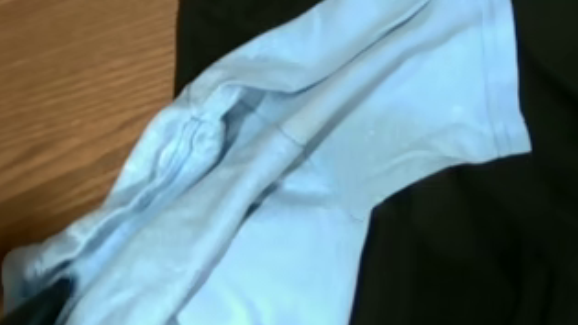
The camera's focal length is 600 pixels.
[request] the spot at 17,241 vs the spot at 564,105, which is further away
[reply] the spot at 17,241
[request] what depth is the spot at 564,232 at
In inches, please.
[reply] about 12.0 in
[request] The spot at 55,4 is how far from the camera, in inches?
[reply] about 15.3 in
[request] Work out which of the spot at 534,103 and the spot at 118,116 is closer to the camera.
[reply] the spot at 534,103
[request] In three-dimensional space, how far apart are the spot at 118,116 and the spot at 312,204, in inches?
[reply] about 5.3 in
[request] How far is the spot at 312,204 from where the picture was taken, in inches?
[reply] about 13.4 in
[request] How far is the spot at 564,232 from the spot at 55,4, in inches?
[reply] about 13.1 in
